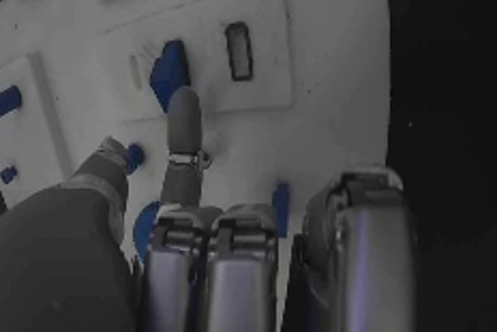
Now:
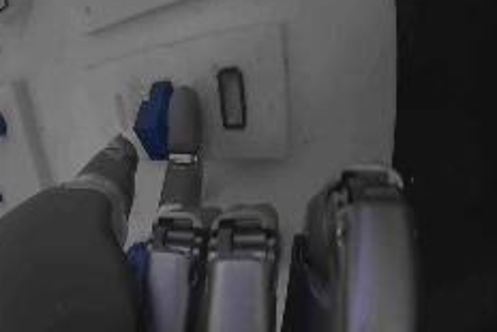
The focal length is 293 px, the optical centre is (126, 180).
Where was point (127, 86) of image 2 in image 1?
[140, 48]
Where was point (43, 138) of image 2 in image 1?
[58, 107]
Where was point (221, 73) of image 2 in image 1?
[229, 29]
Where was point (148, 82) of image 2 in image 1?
[161, 42]
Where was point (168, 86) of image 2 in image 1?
[179, 45]
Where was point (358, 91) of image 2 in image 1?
[355, 40]
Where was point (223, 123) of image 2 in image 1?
[232, 75]
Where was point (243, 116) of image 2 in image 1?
[249, 68]
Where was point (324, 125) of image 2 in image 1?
[325, 74]
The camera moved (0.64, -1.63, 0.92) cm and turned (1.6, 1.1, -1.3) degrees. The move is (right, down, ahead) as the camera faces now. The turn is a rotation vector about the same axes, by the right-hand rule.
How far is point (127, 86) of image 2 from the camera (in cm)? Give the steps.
Same point in image 1: (140, 48)
Lens distortion: too large to triangulate
Depth ~ 15.9 cm
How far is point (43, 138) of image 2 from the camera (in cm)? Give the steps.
Same point in image 1: (58, 107)
Lens distortion: too large to triangulate
Depth ~ 22.7 cm
